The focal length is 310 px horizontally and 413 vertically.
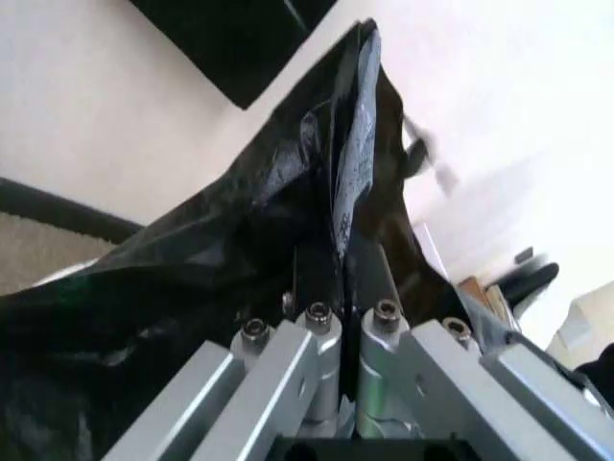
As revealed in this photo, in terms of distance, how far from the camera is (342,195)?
0.400 feet

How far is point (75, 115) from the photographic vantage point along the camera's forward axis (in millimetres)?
402

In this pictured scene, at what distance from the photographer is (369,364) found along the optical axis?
0.303 ft

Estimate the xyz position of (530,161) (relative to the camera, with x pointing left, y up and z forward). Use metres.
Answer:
(-0.695, 0.164, 0.958)

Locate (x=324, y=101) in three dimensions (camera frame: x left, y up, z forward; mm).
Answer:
(-8, 42, 132)

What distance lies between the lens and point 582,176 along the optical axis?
1.191 meters

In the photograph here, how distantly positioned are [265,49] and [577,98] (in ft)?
2.792

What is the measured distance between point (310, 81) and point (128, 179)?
1.515ft

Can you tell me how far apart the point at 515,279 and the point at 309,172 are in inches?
83.26

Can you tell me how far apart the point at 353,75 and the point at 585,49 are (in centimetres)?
82.5

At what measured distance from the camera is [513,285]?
5.944ft

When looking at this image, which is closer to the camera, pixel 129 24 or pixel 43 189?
pixel 129 24

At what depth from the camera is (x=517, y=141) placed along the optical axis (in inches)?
33.18

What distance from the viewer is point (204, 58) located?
0.370 metres

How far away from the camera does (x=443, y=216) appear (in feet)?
3.381

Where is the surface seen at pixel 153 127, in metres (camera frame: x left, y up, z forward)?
(0.222, 0.115, 0.451)

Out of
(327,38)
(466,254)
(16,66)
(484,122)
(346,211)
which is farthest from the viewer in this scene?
(466,254)

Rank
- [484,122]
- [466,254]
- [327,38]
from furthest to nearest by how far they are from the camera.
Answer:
[466,254], [484,122], [327,38]

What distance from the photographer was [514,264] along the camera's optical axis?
1821mm

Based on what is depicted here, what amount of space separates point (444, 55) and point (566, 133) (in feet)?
2.079

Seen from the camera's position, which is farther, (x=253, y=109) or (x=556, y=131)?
(x=556, y=131)

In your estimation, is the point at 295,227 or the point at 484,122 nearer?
the point at 295,227
